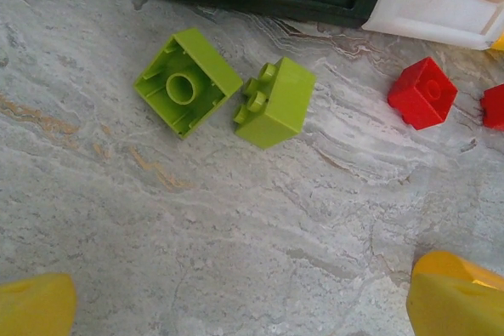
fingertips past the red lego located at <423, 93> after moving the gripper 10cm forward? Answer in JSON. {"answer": false}
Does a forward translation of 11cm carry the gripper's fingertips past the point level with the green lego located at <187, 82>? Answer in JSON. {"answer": true}
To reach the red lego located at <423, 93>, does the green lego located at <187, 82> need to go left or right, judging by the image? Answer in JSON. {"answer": "right"}
